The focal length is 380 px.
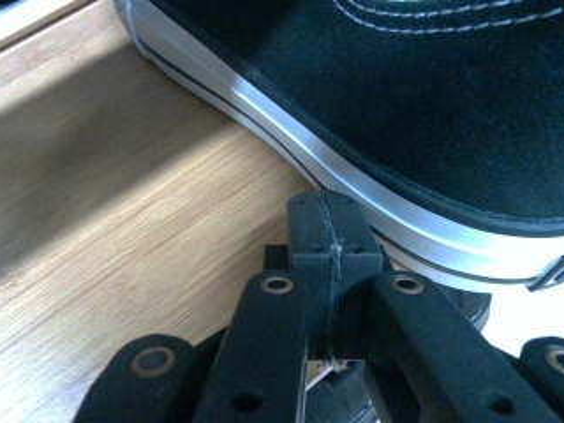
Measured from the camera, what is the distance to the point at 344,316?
3.17 inches

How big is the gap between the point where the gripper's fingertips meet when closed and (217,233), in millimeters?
35

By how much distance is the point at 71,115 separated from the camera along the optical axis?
6.39 inches

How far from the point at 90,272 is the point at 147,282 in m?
0.02

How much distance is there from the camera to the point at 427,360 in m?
0.05

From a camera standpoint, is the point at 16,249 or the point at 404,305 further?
the point at 16,249

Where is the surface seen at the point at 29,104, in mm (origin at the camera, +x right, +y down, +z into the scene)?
(-112, -47, 169)

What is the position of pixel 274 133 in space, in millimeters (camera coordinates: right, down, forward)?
(-3, -26, 129)

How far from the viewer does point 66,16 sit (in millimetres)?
194

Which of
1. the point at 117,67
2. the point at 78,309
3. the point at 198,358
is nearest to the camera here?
the point at 198,358

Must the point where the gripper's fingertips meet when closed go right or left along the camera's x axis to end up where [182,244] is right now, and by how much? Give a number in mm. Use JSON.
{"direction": "left", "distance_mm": 43}

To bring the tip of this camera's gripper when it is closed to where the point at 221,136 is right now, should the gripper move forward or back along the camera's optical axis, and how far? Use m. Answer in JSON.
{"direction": "forward", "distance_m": 0.033}

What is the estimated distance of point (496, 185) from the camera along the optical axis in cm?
9.8

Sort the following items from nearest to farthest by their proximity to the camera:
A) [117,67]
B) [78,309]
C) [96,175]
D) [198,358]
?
1. [198,358]
2. [78,309]
3. [96,175]
4. [117,67]

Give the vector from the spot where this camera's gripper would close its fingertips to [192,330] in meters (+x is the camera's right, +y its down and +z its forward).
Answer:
(-0.037, 0.028, 0.001)

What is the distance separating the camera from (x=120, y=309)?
0.392ft

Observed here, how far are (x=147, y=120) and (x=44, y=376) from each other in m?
0.10

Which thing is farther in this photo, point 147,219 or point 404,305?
point 147,219

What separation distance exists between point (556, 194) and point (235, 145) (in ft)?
0.33

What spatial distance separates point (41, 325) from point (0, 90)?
120 mm

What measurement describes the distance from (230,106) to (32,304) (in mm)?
95

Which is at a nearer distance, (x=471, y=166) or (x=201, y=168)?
(x=471, y=166)

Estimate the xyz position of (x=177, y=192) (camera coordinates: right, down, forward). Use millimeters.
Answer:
(-37, -7, 137)

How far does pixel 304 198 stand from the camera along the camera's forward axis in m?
0.10

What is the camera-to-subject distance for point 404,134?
10.5 cm

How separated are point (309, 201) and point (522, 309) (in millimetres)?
245

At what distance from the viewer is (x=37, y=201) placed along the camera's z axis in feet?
0.47
